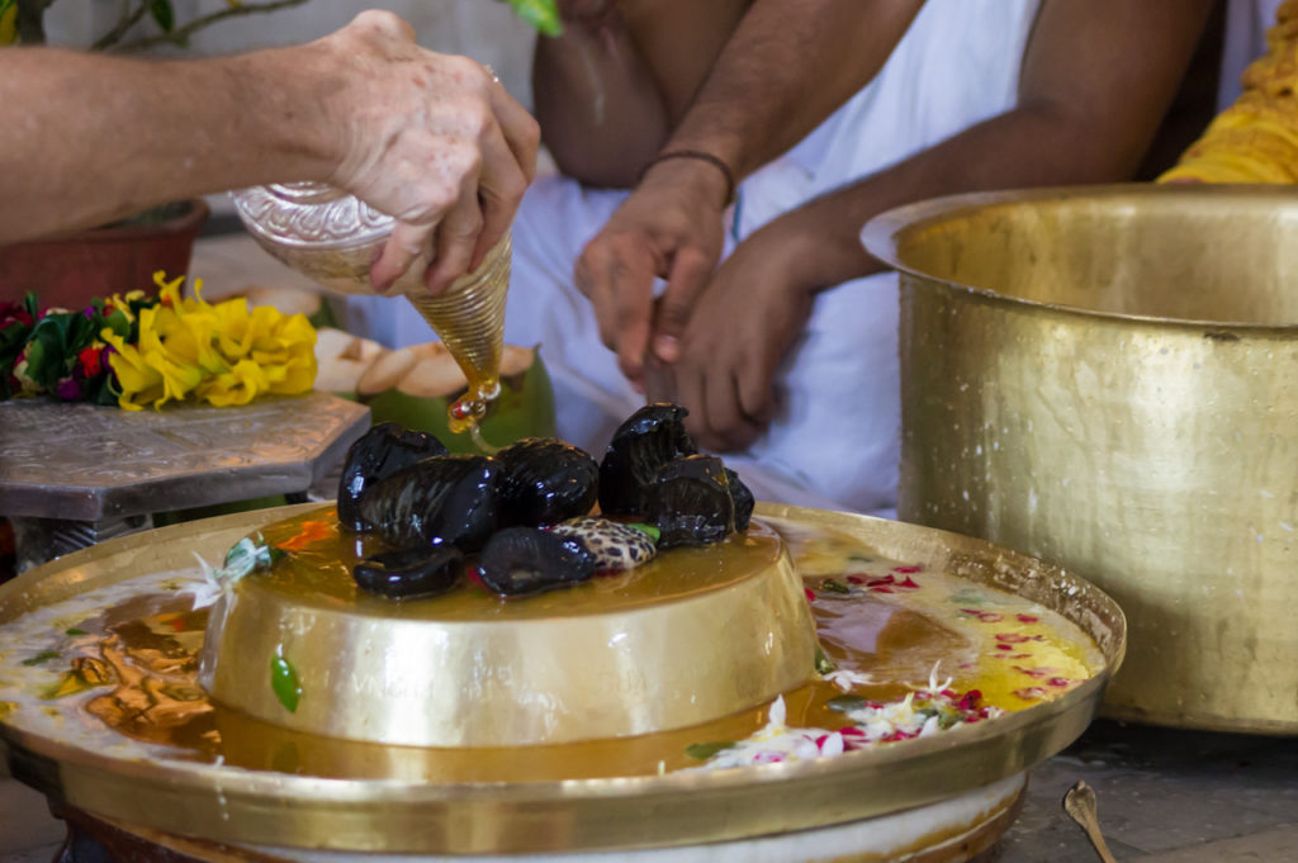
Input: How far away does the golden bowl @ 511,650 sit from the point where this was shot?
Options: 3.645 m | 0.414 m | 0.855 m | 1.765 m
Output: 0.855 m
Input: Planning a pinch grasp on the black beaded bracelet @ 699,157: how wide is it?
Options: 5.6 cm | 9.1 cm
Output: 5.6 cm
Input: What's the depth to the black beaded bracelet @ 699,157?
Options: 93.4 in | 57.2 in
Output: 57.2 in
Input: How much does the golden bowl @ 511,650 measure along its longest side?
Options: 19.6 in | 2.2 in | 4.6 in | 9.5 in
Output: 9.5 in
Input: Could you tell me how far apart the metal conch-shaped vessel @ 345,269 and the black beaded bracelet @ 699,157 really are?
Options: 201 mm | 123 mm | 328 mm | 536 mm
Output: 536 mm
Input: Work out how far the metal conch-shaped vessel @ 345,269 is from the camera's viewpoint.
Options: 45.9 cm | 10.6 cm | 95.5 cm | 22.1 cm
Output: 95.5 cm
